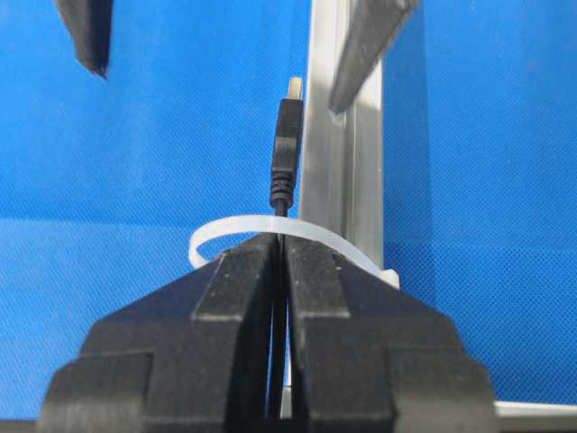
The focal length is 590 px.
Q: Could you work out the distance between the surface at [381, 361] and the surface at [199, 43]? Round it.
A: roughly 9 inches
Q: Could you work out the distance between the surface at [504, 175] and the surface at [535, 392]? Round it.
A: roughly 3 inches
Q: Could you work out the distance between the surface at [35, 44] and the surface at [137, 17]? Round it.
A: roughly 2 inches
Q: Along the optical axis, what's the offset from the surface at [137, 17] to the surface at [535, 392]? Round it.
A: roughly -3 inches
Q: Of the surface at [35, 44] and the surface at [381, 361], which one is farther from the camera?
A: the surface at [35, 44]
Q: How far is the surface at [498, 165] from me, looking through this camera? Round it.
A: roughly 10 inches
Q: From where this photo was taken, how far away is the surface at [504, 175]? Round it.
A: roughly 9 inches
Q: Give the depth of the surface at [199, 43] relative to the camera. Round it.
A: roughly 11 inches
